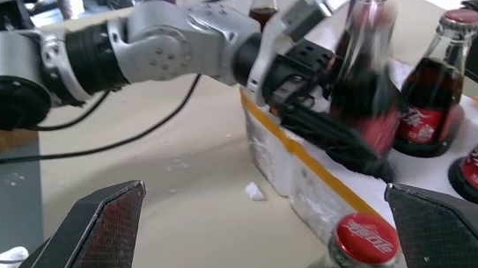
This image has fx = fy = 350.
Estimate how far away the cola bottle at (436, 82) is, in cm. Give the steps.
True size ≈ 11.7 cm
Edge pixels: (421, 156), (451, 11)
Apparent size = √((451 - 421)² + (156 - 11)²) = 148 px
Depth = focal length × true size / apparent size = 350 × 11.7 / 148 = 27.7 cm
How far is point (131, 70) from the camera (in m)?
0.289
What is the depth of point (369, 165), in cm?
27.0
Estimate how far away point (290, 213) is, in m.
0.357
